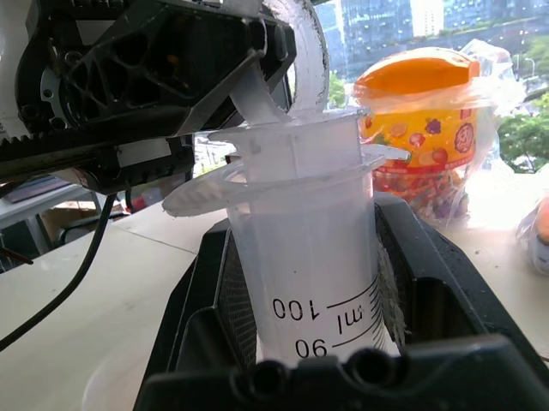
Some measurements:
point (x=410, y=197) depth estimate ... 34 cm
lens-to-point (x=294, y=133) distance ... 7 cm
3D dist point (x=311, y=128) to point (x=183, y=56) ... 3 cm
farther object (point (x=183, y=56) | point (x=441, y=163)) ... point (x=441, y=163)
